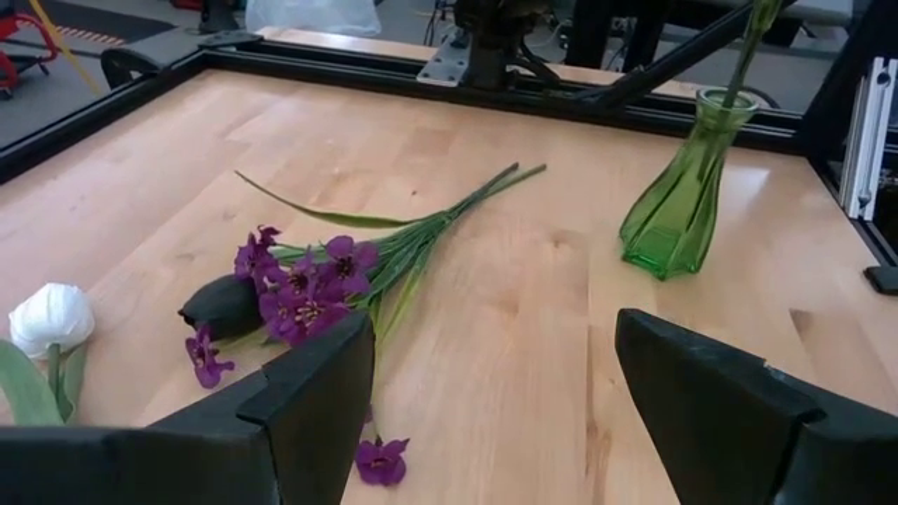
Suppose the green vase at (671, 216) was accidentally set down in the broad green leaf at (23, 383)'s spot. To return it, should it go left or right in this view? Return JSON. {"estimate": "right"}
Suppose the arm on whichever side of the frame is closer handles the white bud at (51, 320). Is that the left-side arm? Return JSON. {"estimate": "yes"}
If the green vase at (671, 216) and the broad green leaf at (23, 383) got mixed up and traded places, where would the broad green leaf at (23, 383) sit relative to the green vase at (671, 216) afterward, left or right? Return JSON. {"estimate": "right"}
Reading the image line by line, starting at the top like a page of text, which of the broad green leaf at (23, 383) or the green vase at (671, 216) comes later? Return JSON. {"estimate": "the broad green leaf"}
